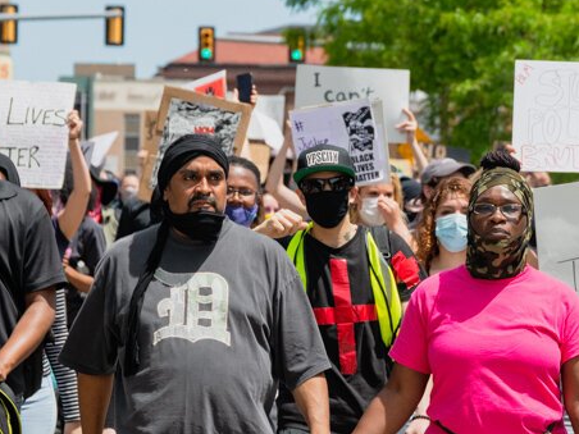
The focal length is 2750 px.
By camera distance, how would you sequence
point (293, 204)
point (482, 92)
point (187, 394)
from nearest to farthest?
point (187, 394) < point (293, 204) < point (482, 92)

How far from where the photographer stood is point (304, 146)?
15623 mm

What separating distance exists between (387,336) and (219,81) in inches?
324

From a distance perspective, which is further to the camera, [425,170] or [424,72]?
[424,72]

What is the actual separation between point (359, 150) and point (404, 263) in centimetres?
440

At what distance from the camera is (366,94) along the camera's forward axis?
1990cm

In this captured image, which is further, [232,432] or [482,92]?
[482,92]

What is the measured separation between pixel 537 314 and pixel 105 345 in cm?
139

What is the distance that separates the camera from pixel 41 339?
10051 millimetres

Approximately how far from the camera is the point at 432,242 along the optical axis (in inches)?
498

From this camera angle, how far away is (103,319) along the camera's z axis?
8826 mm

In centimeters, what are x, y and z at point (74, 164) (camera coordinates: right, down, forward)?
(-109, -27, 1398)

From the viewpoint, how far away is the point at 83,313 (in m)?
8.89

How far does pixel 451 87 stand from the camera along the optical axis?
3984cm

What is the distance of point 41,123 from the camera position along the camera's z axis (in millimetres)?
15453

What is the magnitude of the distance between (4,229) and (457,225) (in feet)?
9.84

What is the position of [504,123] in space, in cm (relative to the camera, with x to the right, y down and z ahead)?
(315, -137, 4049)

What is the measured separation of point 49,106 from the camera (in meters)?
15.8

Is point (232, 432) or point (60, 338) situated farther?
point (60, 338)

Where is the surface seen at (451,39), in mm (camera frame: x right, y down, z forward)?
(2349, -2581, 39938)

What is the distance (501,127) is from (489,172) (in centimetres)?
3161

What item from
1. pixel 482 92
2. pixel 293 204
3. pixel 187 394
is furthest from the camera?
pixel 482 92

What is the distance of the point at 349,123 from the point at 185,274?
22.7 ft
